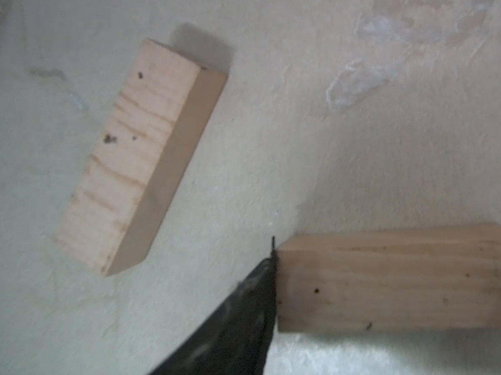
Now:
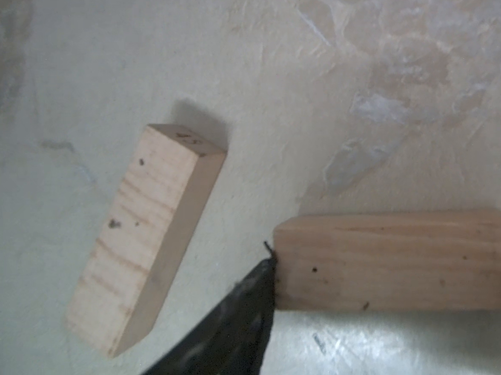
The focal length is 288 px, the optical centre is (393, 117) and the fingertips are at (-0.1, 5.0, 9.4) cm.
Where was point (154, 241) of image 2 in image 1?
[152, 155]
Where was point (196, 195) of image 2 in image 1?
[196, 112]
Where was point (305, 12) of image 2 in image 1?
out of view
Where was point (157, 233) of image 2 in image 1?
[156, 146]
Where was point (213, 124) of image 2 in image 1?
[214, 48]
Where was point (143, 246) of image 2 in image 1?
[140, 161]
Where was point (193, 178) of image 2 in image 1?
[194, 90]
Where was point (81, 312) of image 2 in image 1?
[72, 231]
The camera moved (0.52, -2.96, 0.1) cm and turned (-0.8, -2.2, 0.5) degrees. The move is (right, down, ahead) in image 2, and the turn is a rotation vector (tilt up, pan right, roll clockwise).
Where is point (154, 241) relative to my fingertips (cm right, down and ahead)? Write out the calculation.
Same point in image 1: (152, 155)
Lens distortion: small
With the camera's turn undone = (152, 155) rotated by (0.8, 2.2, -0.5) degrees = (171, 152)
Shift in y = 152 - 241 = -89 px
Pixels from centre = 152 - 117 = 35 px
Depth = (focal length × move down - pixels from centre × move ahead) / shift = (288 × (-2.96) - 35 × 0.1) / (-89) = (-852.48 - 3.5) / (-89) = -855.98 / (-89) = 9.6 cm
Right of the camera ≈ -8.0 cm
Down from the camera ≈ 3.9 cm
Offset = (right, down, depth) - fingertips = (-8.0, 3.9, 9.6) - (-0.1, 5.0, 9.4) = (-7.9, -1.1, 0.2) cm
Would the fingertips close on that exact spot? no
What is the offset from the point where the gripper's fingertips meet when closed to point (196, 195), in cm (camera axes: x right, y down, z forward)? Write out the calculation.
Same point in image 1: (196, 112)
Lens distortion: small
With the camera's turn undone = (196, 112) rotated by (0.8, 2.2, -0.5) degrees = (212, 110)
Shift in y = 110 - 195 = -85 px
Pixels from centre = 110 - 117 = -7 px
Depth = (focal length × move down - pixels from centre × move ahead) / shift = (288 × (-2.96) - (-7) × 0.1) / (-85) = (-852.48 - (-0.7)) / (-85) = -851.78 / (-85) = 10.0 cm
Right of the camera = (x - centre x) × depth / focal length = (196 - 393) × 10.0 / 288 = -6.8 cm
Down from the camera = (y - centre y) × depth / focal length = (195 - 117) × 10.0 / 288 = 2.7 cm
Offset = (right, down, depth) - fingertips = (-6.8, 2.7, 10.0) - (-0.1, 5.0, 9.4) = (-6.7, -2.3, 0.6) cm
Would the fingertips close on that exact spot? no
